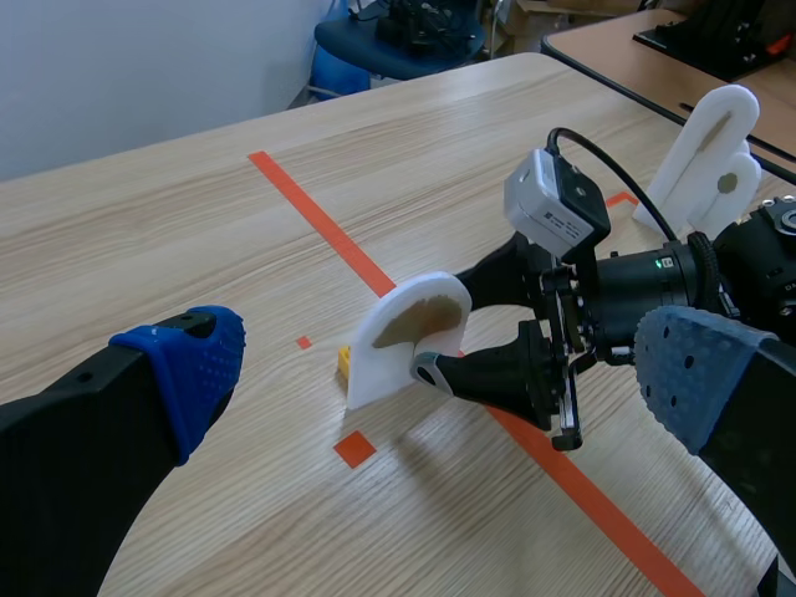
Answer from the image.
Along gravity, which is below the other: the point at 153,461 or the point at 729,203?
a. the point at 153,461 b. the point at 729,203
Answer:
b. the point at 729,203
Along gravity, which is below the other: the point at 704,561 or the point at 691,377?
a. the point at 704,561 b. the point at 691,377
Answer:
a. the point at 704,561
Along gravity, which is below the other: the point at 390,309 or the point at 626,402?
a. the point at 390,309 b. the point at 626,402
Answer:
b. the point at 626,402
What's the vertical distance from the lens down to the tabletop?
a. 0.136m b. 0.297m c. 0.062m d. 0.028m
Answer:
b. 0.297m
